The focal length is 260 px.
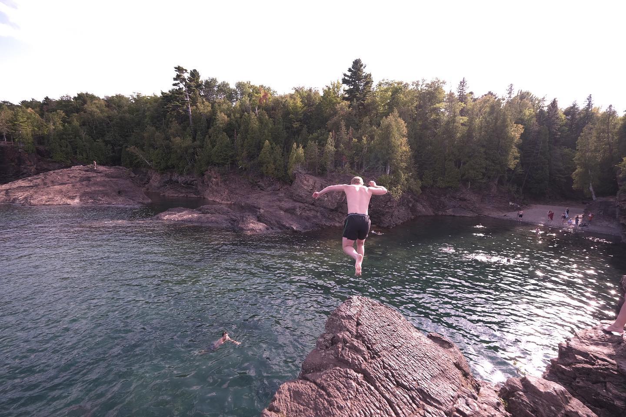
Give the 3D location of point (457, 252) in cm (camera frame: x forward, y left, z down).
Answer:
(2759, -1544, 465)

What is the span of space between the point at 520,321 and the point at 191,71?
81.5m

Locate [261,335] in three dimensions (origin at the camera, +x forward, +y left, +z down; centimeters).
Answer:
(1295, 255, 638)

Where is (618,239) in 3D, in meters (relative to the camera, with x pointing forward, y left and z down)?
(34.38, -40.53, 4.12)

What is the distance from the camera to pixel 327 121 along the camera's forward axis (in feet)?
180

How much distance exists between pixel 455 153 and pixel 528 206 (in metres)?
18.9

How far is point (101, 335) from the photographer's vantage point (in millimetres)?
12391

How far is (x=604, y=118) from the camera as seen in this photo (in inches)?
1762

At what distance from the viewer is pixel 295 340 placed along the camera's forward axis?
1274 cm

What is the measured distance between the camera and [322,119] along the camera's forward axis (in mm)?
59156

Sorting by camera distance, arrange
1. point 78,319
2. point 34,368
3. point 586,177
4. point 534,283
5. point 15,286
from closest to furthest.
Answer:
point 34,368
point 78,319
point 15,286
point 534,283
point 586,177

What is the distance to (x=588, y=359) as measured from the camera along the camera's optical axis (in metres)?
9.01

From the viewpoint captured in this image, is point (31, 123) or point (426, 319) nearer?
point (426, 319)

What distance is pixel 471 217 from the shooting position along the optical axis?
48.4m

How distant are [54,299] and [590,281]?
37.7 m

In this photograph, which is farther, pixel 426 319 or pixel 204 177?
pixel 204 177

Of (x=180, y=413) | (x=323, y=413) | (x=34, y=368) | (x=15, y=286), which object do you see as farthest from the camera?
(x=15, y=286)

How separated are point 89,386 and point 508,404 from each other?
551 inches

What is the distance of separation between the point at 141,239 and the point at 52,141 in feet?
223

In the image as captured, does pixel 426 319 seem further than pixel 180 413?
Yes

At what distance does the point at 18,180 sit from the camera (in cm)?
4928

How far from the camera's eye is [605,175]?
44.0 m

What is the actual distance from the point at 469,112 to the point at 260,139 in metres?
45.9
